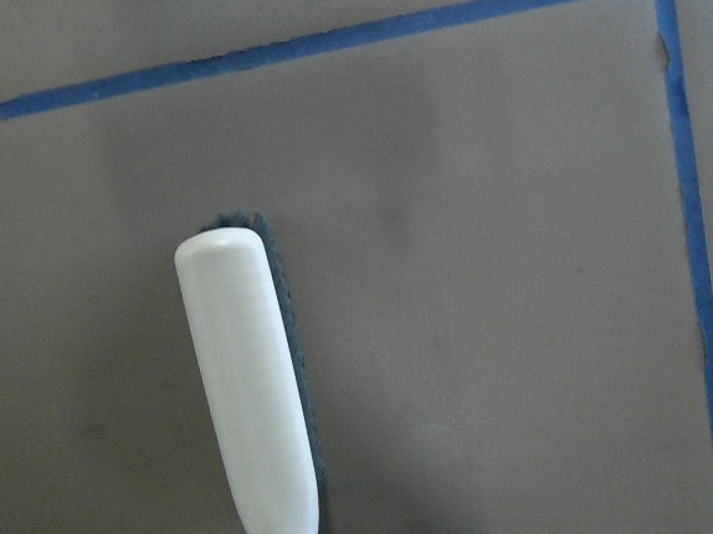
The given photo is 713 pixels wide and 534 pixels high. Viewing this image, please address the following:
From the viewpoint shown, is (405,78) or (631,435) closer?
(405,78)

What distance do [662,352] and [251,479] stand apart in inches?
8.82

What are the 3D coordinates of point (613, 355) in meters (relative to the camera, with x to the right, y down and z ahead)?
(0.138, 0.048, 0.312)

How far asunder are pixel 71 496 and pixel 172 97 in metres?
0.223

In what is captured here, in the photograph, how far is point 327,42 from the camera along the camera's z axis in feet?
0.936

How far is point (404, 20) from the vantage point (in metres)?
0.285

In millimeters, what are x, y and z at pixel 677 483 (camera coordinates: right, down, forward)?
(178, 120, 323)

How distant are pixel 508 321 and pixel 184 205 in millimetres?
181

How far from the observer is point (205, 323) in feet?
0.803

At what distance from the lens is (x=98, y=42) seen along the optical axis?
0.925 feet

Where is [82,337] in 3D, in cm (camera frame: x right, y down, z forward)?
(-14.6, 3.7, 30.3)

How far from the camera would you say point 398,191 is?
29.7cm

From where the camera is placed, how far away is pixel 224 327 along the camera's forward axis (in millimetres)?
244

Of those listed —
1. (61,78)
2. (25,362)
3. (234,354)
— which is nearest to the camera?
(234,354)

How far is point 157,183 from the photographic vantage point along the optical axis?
0.293 metres

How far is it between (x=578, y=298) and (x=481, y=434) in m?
0.090

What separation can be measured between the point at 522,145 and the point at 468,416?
0.147 meters

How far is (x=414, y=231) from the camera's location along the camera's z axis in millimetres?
300

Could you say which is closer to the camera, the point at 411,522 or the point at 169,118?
the point at 169,118

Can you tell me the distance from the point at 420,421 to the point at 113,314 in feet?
0.570

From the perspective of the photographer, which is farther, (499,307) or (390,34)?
(499,307)

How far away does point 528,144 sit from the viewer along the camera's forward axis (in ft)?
0.969

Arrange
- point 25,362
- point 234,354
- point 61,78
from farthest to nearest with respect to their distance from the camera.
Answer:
point 25,362 → point 61,78 → point 234,354
